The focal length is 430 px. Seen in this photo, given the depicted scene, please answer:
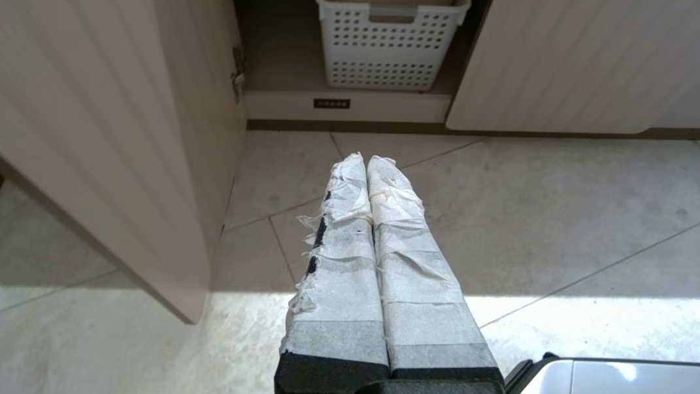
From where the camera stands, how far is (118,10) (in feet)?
1.134

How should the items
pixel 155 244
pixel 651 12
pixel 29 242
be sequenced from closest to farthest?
pixel 155 244
pixel 651 12
pixel 29 242

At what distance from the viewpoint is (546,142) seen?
35.85 inches

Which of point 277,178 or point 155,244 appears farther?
point 277,178

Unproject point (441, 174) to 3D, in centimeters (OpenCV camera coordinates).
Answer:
(18.0, -4.4, 85.7)

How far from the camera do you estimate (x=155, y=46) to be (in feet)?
1.376

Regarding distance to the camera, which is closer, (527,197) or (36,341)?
(36,341)

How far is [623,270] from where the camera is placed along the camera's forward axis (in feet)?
2.540

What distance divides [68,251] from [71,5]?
1.942 ft

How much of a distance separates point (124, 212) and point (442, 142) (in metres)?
0.668

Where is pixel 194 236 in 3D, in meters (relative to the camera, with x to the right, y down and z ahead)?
(-0.218, 0.056, 0.579)

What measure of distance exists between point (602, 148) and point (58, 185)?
0.969 m

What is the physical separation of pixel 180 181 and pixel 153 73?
5.54 inches

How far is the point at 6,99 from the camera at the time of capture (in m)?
0.230

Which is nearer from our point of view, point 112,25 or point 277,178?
point 112,25

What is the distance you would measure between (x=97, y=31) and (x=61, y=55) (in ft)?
0.173

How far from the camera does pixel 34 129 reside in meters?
0.253

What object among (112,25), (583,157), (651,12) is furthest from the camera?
(583,157)

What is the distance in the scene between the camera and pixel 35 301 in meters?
0.683

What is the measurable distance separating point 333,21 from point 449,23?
0.637ft

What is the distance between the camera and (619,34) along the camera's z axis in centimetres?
66.2

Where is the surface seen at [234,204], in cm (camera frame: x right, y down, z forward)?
(-22.2, 1.5, 79.6)

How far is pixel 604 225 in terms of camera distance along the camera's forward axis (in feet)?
2.687
